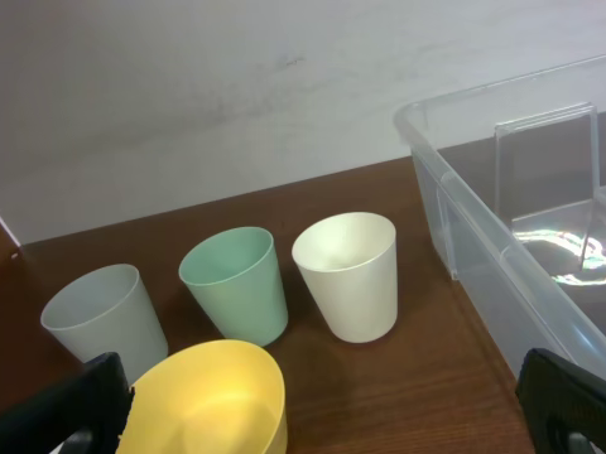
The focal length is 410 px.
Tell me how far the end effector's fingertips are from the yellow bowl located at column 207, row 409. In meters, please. 0.240 meters
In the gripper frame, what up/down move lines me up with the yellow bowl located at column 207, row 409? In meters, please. 0.176 meters down
